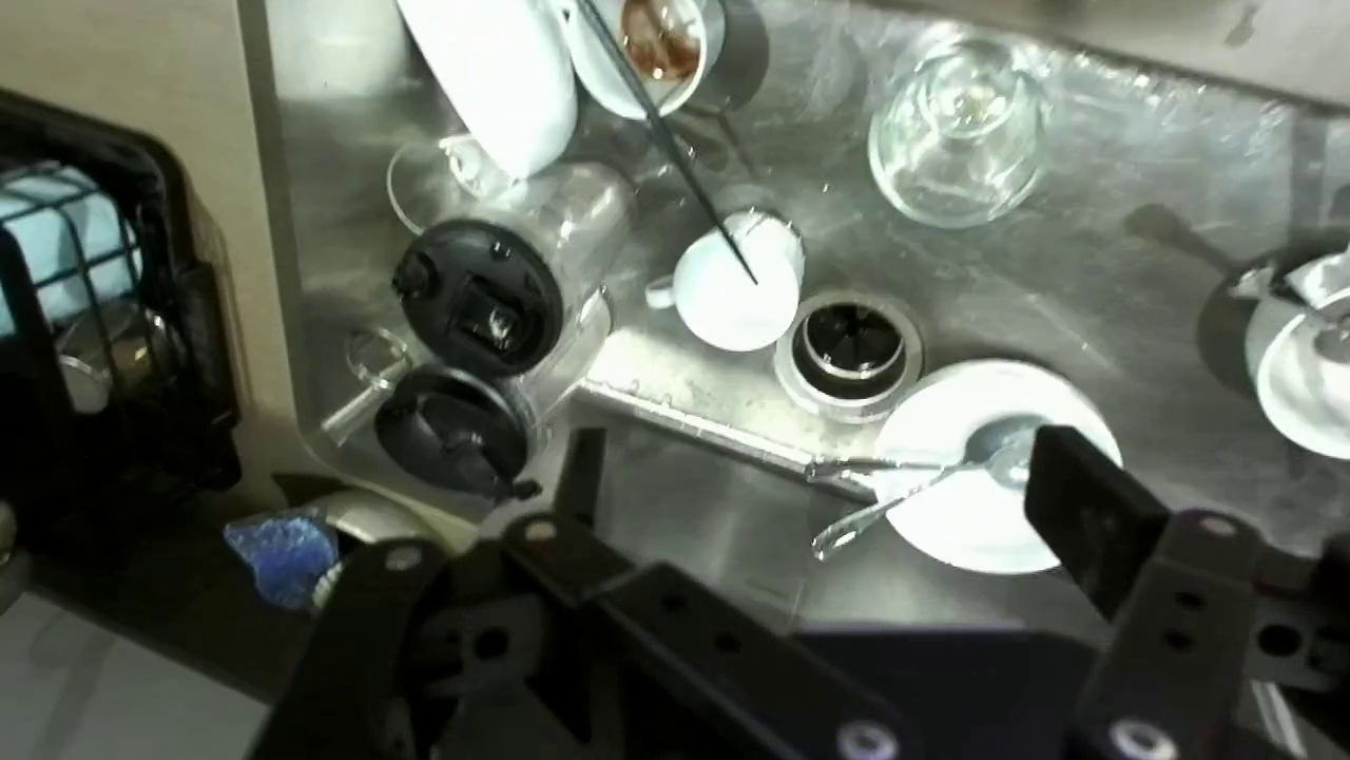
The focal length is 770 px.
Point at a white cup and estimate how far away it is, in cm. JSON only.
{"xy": [722, 312], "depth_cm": 55.6}
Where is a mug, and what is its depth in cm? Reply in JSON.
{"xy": [712, 48], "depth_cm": 50.4}
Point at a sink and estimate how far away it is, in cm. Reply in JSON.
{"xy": [1109, 318], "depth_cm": 54.5}
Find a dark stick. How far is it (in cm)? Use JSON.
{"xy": [686, 173], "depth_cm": 55.9}
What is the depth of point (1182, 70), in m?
0.296
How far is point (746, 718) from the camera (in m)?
0.072
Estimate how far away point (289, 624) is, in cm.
61.9
